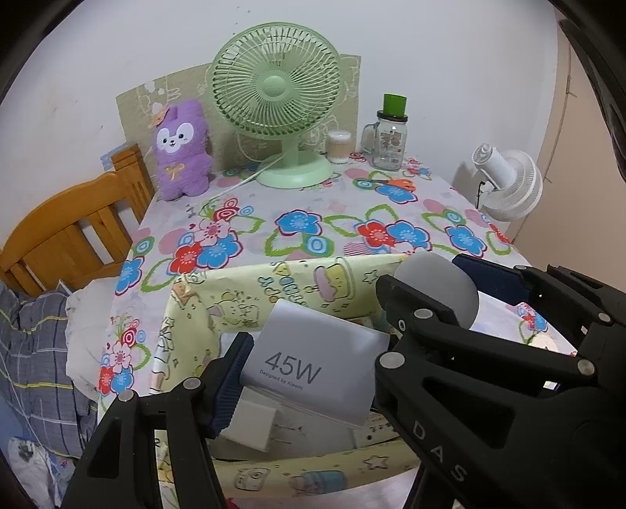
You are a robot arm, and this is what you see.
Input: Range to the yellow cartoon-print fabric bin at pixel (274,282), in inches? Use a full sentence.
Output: In this image, the depth of the yellow cartoon-print fabric bin at pixel (274,282) is roughly 7.4 in.
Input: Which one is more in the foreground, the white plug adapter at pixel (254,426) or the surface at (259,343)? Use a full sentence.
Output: Of the white plug adapter at pixel (254,426) and the surface at (259,343), the one in front from the camera's view is the surface at (259,343).
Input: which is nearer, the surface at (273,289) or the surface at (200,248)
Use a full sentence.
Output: Of the two, the surface at (273,289) and the surface at (200,248), the one nearest the camera is the surface at (273,289).
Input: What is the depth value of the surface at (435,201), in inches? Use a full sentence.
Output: From where the picture was taken, the surface at (435,201) is about 17.1 in away.
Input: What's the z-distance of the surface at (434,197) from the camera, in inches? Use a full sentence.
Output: The estimated depth of the surface at (434,197) from the camera is 17.5 in.
